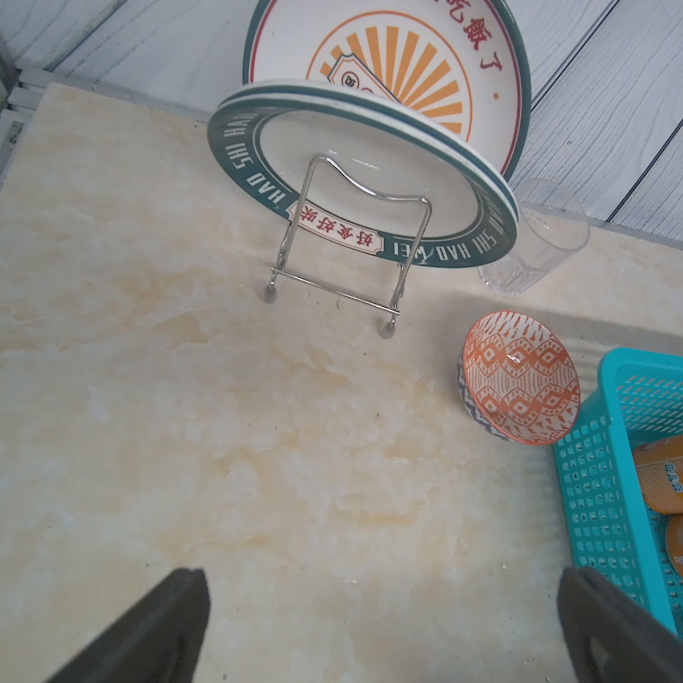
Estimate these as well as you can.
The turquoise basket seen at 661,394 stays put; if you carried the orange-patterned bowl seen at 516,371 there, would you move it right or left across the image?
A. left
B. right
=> B
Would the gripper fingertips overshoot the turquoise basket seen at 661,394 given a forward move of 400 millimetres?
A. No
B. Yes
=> B
